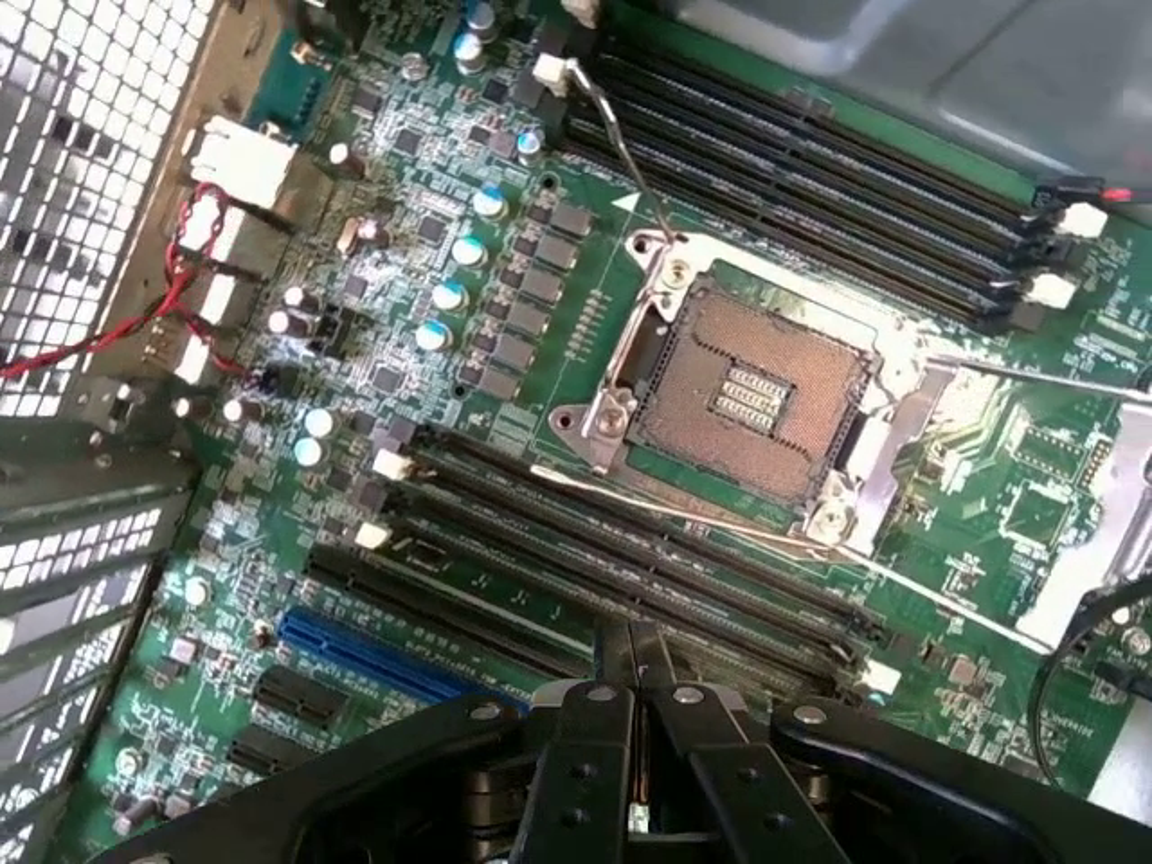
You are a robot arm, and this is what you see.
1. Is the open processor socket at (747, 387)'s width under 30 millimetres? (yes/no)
no
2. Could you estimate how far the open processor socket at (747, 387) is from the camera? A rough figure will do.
21 centimetres
